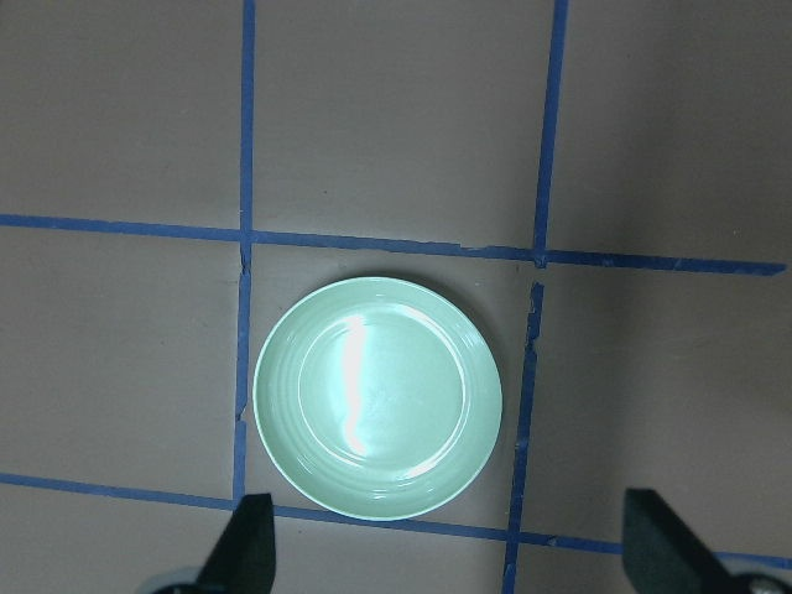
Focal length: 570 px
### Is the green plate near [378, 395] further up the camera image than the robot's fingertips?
yes

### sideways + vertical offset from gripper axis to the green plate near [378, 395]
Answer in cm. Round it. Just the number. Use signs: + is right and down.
-3, 6

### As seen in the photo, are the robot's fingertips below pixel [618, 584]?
no

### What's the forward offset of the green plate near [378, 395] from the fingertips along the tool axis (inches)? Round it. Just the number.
13

